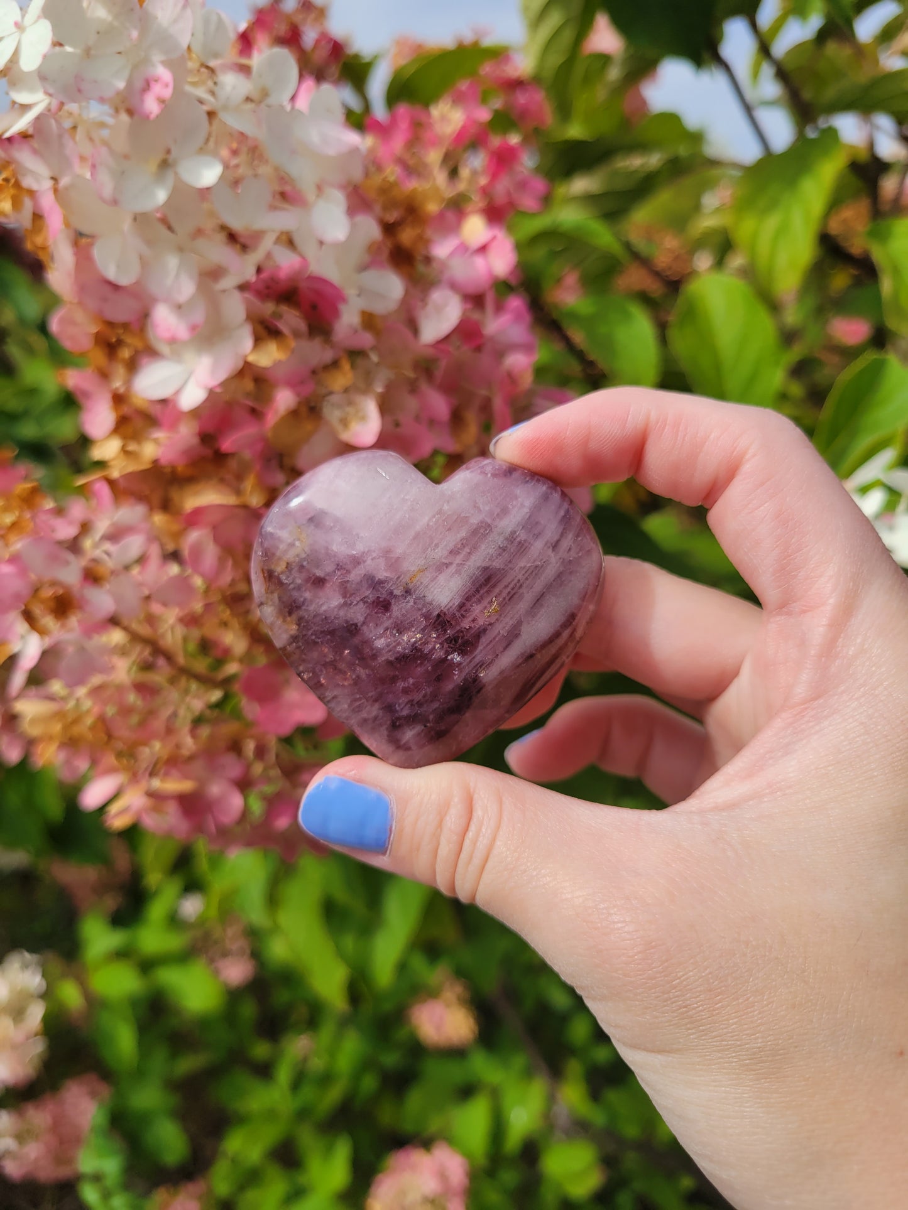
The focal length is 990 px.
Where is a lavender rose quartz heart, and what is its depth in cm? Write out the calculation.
Pixel: (424, 596)
Edges: (254, 588), (596, 603)
Size in the image = sqrt((596 - 254)**2 + (603 - 588)**2) = 342 px
Actual size ~ 6.3 cm
Distance from the camera = focal length * actual size / size in the image = 990 * 6.3 / 342 = 18.2 cm
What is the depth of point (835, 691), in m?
0.181
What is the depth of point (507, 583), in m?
0.182
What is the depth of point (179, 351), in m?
0.180
